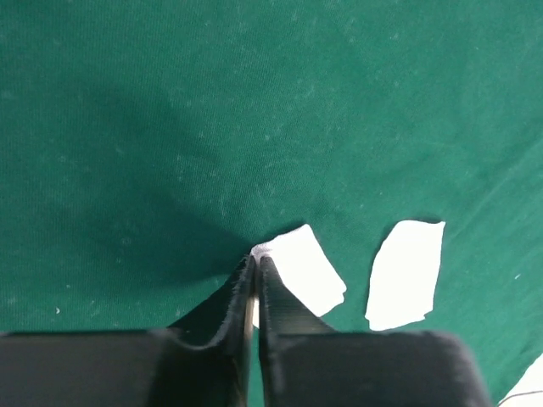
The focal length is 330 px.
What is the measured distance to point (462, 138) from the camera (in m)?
0.170

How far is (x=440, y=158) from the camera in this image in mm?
170

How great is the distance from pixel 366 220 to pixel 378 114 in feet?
0.172

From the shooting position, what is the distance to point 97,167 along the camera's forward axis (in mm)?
108

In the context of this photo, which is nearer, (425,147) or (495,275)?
(425,147)

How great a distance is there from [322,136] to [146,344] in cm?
11.7

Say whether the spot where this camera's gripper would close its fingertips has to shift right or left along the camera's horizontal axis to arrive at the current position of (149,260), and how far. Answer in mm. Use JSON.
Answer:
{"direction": "left", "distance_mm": 42}

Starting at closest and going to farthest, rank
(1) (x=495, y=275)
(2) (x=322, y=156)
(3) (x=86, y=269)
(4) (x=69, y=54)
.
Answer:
(4) (x=69, y=54) → (3) (x=86, y=269) → (2) (x=322, y=156) → (1) (x=495, y=275)

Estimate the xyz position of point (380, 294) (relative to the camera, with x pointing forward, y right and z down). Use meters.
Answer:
(0.197, 0.062, 0.053)

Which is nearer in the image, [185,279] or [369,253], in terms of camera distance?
[185,279]

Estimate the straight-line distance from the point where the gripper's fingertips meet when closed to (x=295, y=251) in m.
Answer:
0.019

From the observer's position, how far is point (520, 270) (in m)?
0.263

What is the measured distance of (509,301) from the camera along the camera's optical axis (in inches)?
11.01

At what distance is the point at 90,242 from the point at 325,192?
0.315 feet

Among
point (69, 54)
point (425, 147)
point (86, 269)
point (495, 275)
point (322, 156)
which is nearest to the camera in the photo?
point (69, 54)

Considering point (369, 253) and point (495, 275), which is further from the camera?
point (495, 275)

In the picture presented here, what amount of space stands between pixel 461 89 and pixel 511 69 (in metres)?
0.032

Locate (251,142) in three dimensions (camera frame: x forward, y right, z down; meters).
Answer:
(0.125, -0.010, -0.024)

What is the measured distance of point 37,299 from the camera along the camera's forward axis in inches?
4.65

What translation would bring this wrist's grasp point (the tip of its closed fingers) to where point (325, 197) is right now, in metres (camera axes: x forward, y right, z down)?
(0.002, 0.030, -0.029)

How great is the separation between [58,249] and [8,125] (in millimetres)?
43

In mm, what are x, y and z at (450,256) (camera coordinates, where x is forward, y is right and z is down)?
(213, 113, 33)

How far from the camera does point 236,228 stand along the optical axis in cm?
13.9

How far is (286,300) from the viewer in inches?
3.67

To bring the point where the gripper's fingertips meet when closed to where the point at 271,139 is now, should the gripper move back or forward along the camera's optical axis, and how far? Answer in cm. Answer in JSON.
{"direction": "back", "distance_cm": 2.0}

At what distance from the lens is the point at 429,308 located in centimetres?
22.3

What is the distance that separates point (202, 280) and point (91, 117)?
7.7 centimetres
